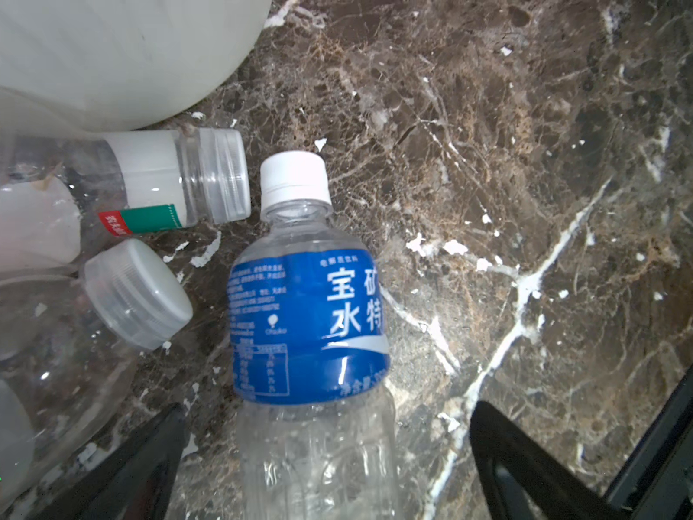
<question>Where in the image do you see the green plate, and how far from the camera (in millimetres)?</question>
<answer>There isn't a green plate in this view.</answer>
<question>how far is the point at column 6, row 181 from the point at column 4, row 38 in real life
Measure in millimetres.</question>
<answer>around 40 millimeters</answer>
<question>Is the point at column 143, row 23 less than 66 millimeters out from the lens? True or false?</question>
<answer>false</answer>
